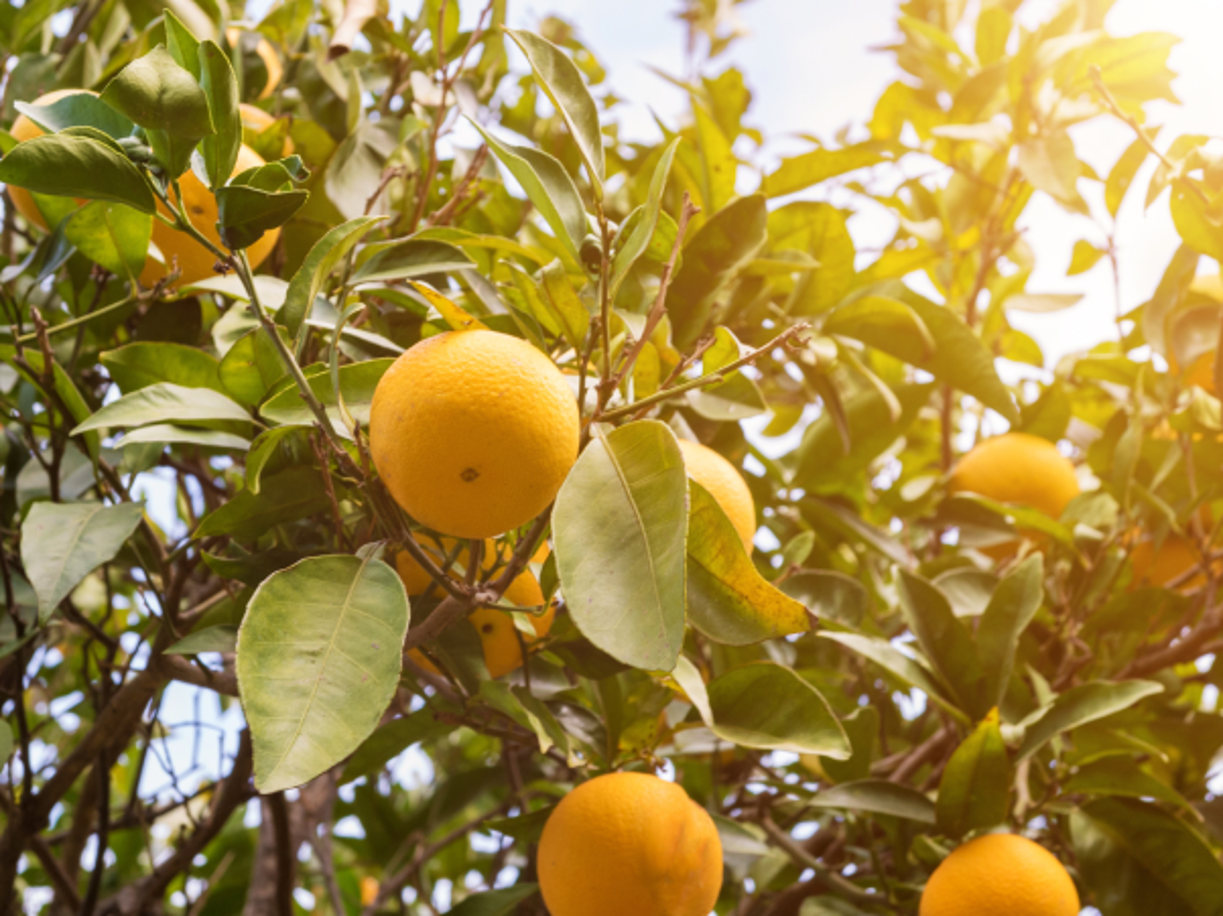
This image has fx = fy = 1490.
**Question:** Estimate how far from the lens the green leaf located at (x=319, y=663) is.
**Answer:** The green leaf located at (x=319, y=663) sits about 0.508 m away.

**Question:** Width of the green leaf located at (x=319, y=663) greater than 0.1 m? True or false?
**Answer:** false

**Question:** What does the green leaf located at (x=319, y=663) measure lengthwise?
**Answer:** Probably 0.089 m.

